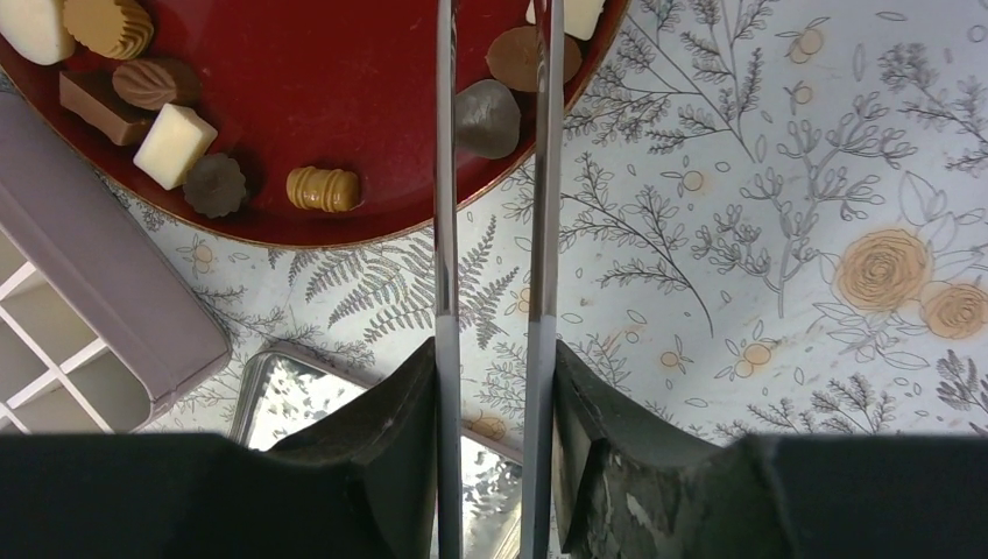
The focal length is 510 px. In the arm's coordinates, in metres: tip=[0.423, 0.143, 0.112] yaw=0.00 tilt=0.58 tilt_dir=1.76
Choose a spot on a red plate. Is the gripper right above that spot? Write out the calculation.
Red plate: pixel (317, 75)
Where the gripper would land: (525, 258)
Gap right in the picture ≈ -0.095 m
Gap up in the picture ≈ 0.086 m
Picture right, in the arm's axes = (cos(yaw), sin(yaw)) = (cos(0.00), sin(0.00)) = (1.000, 0.000)
Picture up, in the arm's axes = (-sin(yaw), cos(yaw)) = (0.000, 1.000)
Move = gap right × picture right + gap up × picture up = -0.095 × (1.000, 0.000) + 0.086 × (0.000, 1.000) = (-0.095, 0.086) m
Target = tip + move = (0.423, 0.143) + (-0.095, 0.086) = (0.328, 0.229) m
Distance to move = √((-0.095)² + 0.086²) = 0.128 m
Lined up (within 0.02 m)? 0.128 ≥ 0.02, so no
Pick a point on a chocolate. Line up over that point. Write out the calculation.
Chocolate: pixel (87, 96)
Where the gripper would land: (525, 258)
Gap right in the picture ≈ -0.196 m
Gap up in the picture ≈ 0.077 m
Picture right, in the arm's axes = (cos(yaw), sin(yaw)) = (cos(0.00), sin(0.00)) = (1.000, 0.000)
Picture up, in the arm's axes = (-sin(yaw), cos(yaw)) = (0.000, 1.000)
Move = gap right × picture right + gap up × picture up = -0.196 × (1.000, 0.000) + 0.077 × (0.000, 1.000) = (-0.196, 0.077) m
Target = tip + move = (0.423, 0.143) + (-0.196, 0.077) = (0.227, 0.220) m
Distance to move = √((-0.196)² + 0.077²) = 0.211 m
Lined up before the move (within 0.02 m)? 0.211 ≥ 0.02, so no
